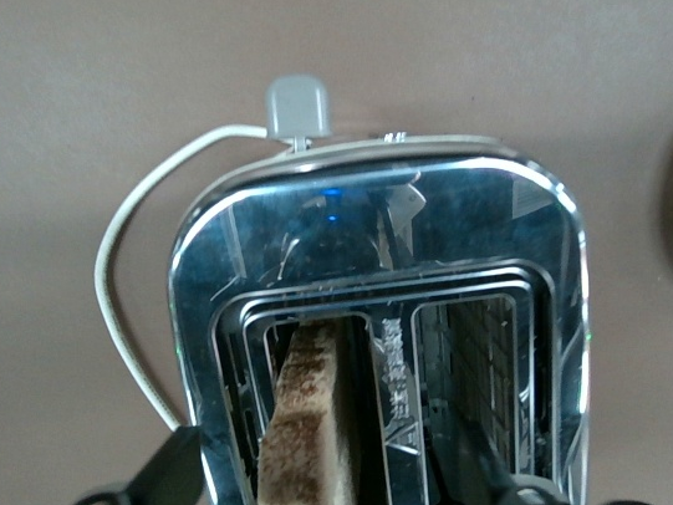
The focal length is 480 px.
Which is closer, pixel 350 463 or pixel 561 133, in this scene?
pixel 350 463

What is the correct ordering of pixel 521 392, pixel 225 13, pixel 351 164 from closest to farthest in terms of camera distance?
pixel 351 164
pixel 521 392
pixel 225 13

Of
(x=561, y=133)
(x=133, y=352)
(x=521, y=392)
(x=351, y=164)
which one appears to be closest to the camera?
(x=351, y=164)

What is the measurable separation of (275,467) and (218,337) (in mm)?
48

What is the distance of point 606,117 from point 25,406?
1.577 ft

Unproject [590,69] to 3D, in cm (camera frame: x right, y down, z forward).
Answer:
(17.6, -12.8, 32.4)

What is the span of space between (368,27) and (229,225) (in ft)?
0.709

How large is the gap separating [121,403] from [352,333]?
0.855 ft

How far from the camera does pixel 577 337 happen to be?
6.90 inches

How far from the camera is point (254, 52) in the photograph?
1.047 feet

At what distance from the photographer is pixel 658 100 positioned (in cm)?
33.0

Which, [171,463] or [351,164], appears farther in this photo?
[351,164]

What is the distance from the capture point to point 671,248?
1.167 ft

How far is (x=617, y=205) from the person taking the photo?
1.139 feet

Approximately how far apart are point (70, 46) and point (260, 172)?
0.771 ft

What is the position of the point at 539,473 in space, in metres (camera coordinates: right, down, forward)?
(0.083, 0.090, 0.191)

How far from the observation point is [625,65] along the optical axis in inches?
12.76

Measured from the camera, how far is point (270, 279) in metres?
0.165

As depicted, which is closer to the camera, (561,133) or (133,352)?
(561,133)

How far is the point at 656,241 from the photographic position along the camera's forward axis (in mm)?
354

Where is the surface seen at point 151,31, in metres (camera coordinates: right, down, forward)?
(-0.119, -0.142, 0.315)

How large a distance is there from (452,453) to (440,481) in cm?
1.5

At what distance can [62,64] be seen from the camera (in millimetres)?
319
